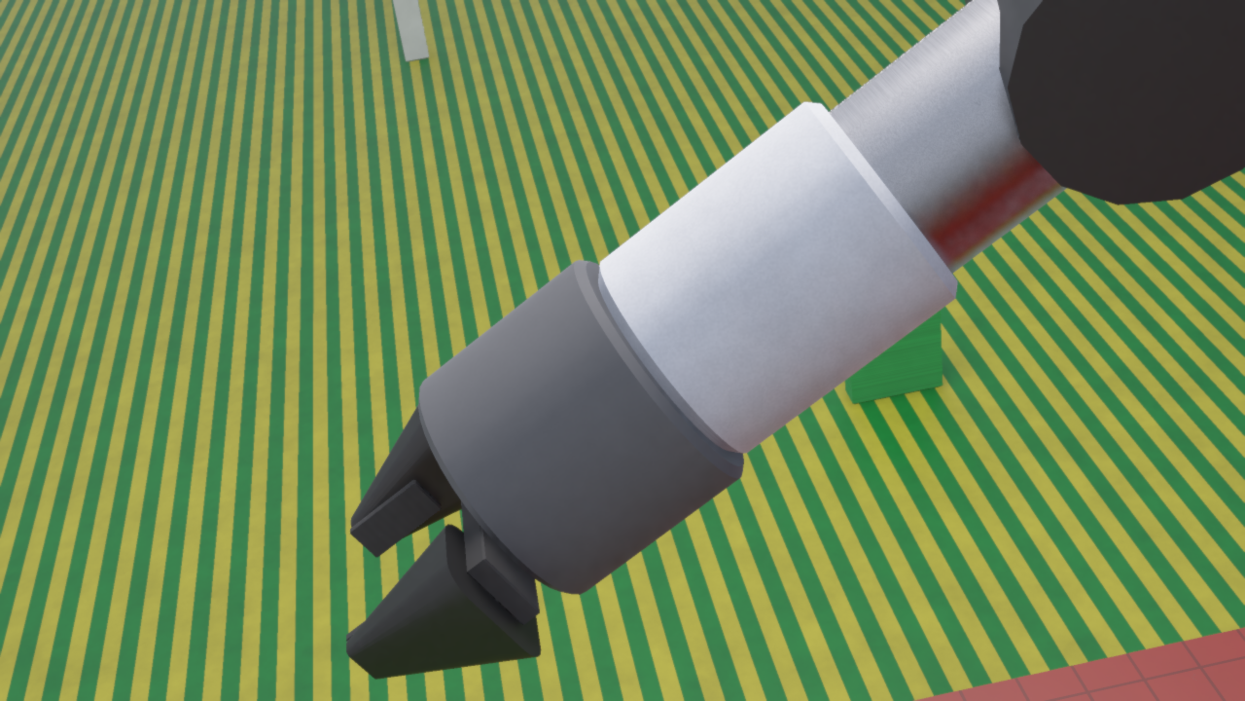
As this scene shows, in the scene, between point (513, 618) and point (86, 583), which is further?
point (86, 583)

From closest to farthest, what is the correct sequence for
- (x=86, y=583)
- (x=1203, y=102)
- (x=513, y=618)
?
(x=1203, y=102)
(x=513, y=618)
(x=86, y=583)

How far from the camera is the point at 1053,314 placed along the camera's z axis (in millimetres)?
2214

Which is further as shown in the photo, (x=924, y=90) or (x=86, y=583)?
(x=86, y=583)

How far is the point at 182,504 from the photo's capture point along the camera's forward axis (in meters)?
2.097

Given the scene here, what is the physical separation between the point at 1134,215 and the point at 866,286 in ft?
7.155

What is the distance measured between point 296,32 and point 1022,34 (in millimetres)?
3475

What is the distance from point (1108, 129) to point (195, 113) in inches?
123.51

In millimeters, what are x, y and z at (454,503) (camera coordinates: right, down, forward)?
(-48, 44, 455)

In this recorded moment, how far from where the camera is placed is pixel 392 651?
39.4cm

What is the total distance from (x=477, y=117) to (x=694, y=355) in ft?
9.068

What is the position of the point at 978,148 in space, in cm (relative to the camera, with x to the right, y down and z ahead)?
(8.4, -4.7, 37.2)

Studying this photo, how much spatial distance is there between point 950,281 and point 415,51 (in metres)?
3.108

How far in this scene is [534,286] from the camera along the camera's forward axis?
247.9cm

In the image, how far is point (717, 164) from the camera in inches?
109.06

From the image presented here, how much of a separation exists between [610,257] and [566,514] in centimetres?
6.7

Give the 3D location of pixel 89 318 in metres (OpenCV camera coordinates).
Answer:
(-0.870, -0.052, 2.581)

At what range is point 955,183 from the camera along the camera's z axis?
0.374 metres

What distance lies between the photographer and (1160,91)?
36.0 cm

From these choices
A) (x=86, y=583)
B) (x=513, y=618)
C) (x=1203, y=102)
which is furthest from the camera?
(x=86, y=583)

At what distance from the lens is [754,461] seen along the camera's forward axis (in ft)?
6.608

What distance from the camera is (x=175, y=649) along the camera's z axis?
1.847 metres
